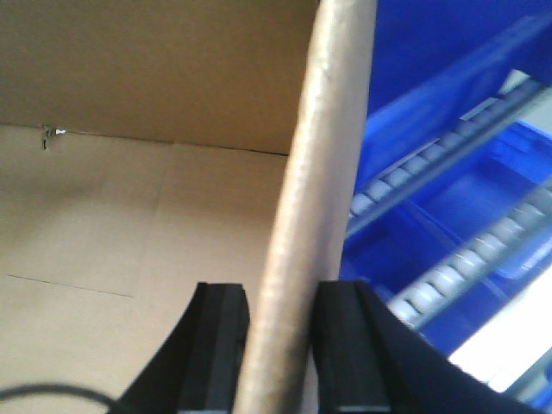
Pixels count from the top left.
point [116, 15] distance from viewpoint (centimetres) = 21.8
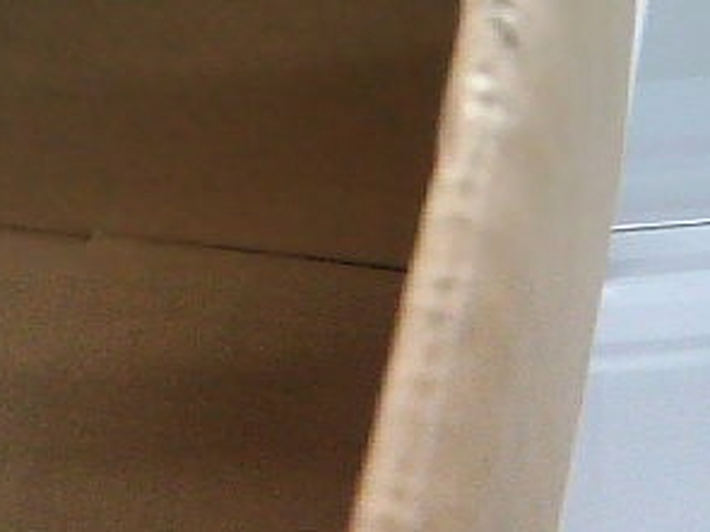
point [487, 263] distance from viewpoint (centimetres) = 9.0
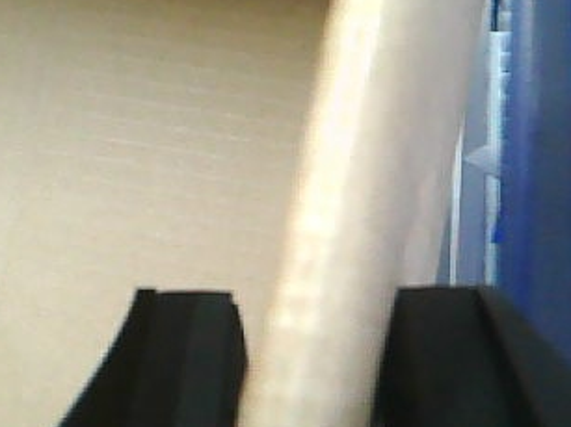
point [289, 251] distance from viewpoint (centimetres) = 8.9
